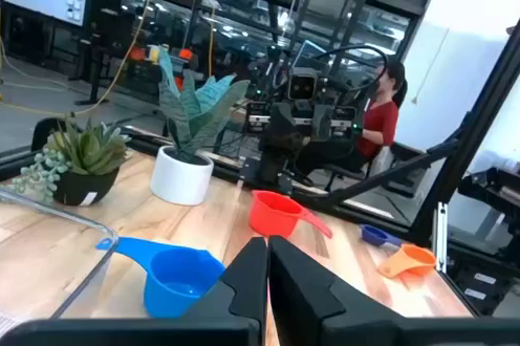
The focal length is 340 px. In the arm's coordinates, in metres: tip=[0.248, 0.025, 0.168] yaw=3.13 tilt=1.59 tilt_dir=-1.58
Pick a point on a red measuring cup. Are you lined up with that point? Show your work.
Red measuring cup: pixel (277, 213)
Going straight down, the gripper lands: below the picture
Gap right in the picture ≈ 0.101 m
Gap up in the picture ≈ 0.405 m
Picture right, in the arm's axes = (cos(yaw), sin(yaw)) = (cos(3.13), sin(3.13)) = (-1.000, 0.012)
Picture up, in the arm's axes = (-sin(yaw), cos(yaw)) = (-0.012, -1.000)
Move = gap right × picture right + gap up × picture up = 0.101 × (-1.000, 0.012) + 0.405 × (-0.012, -1.000) = (-0.106, -0.404) m
New position = tip + move = (0.248, 0.025) + (-0.106, -0.404) = (0.142, -0.379) m
Length of the move = √((-0.106)² + (-0.404)²) = 0.418 m
Lined up (within 0.02 m)? 0.418 ≥ 0.02, so no
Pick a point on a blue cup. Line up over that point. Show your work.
Blue cup: pixel (183, 271)
Going straight down, the gripper lands: below the picture
Gap right in the picture ≈ -0.019 m
Gap up in the picture ≈ 0.219 m
Picture right, in the arm's axes = (cos(yaw), sin(yaw)) = (cos(3.13), sin(3.13)) = (-1.000, 0.012)
Picture up, in the arm's axes = (-sin(yaw), cos(yaw)) = (-0.012, -1.000)
Move = gap right × picture right + gap up × picture up = -0.019 × (-1.000, 0.012) + 0.219 × (-0.012, -1.000) = (0.016, -0.219) m
New position = tip + move = (0.248, 0.025) + (0.016, -0.219) = (0.264, -0.194) m
Length of the move = √(0.016² + (-0.219)²) = 0.220 m
Already lined up (within 0.02 m)? 0.220 ≥ 0.02, so no
